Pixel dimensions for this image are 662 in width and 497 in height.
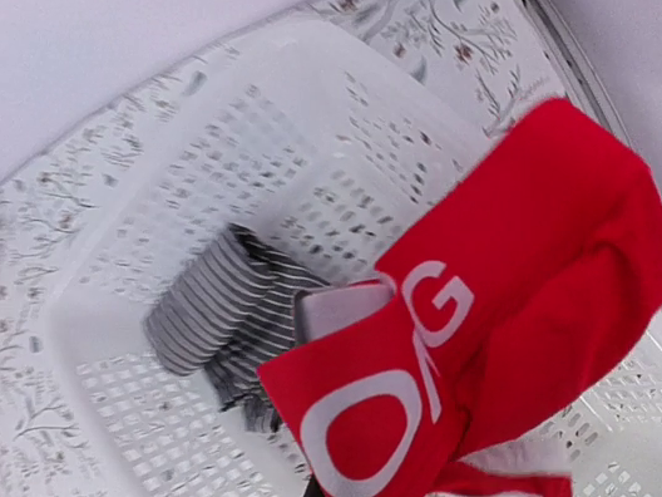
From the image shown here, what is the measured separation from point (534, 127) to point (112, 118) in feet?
1.33

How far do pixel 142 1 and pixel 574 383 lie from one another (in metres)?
0.37

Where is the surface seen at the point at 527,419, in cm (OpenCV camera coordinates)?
(4.2, 3.7, 8.1)

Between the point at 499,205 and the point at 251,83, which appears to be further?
the point at 251,83

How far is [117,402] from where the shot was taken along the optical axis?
9.14 inches

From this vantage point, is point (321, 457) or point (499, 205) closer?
point (321, 457)

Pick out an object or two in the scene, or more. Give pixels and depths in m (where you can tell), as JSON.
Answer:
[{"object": "red underwear", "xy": [500, 316]}, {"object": "white basket", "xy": [137, 442], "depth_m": 0.222}, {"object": "striped grey garment", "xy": [218, 316], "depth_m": 0.255}]

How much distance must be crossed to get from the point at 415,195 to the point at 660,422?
0.20 m

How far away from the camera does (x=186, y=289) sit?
261 millimetres

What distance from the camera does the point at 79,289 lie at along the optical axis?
23.9cm

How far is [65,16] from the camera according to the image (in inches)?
10.50

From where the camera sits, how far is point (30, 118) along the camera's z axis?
0.36 metres

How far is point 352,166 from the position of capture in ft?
0.94

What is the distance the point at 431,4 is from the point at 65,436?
0.52m

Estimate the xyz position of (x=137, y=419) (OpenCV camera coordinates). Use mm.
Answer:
(-121, 106, 234)

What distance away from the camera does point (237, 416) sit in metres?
0.29

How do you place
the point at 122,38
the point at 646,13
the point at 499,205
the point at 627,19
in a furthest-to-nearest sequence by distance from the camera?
1. the point at 122,38
2. the point at 627,19
3. the point at 646,13
4. the point at 499,205

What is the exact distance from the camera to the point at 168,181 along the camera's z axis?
0.23 metres
